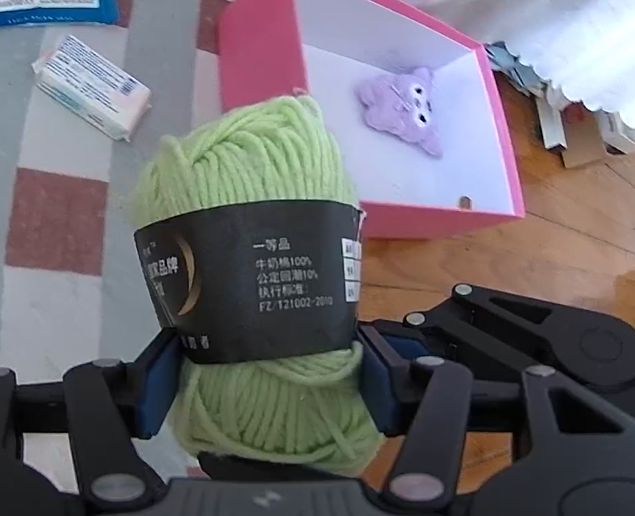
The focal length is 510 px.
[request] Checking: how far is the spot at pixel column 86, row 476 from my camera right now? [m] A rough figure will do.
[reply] about 0.06 meters
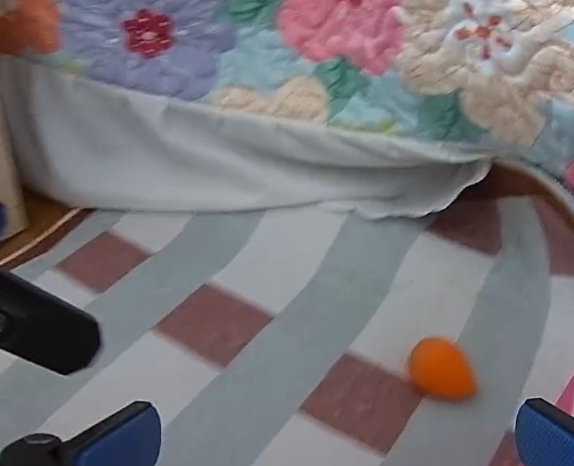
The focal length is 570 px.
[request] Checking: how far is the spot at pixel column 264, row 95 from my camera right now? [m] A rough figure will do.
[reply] about 0.48 meters
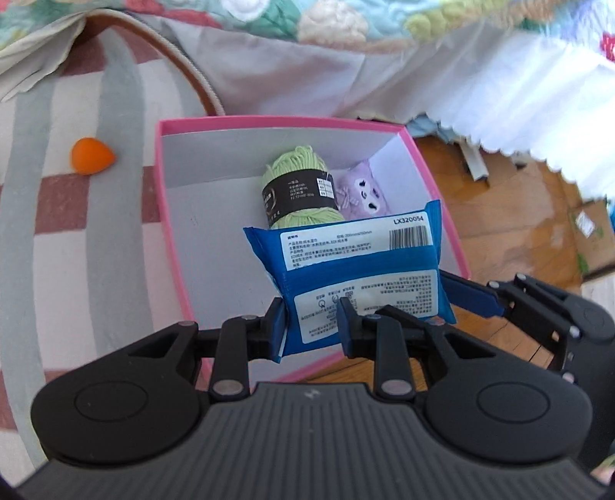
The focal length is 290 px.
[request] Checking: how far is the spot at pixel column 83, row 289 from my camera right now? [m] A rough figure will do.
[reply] about 0.21 meters
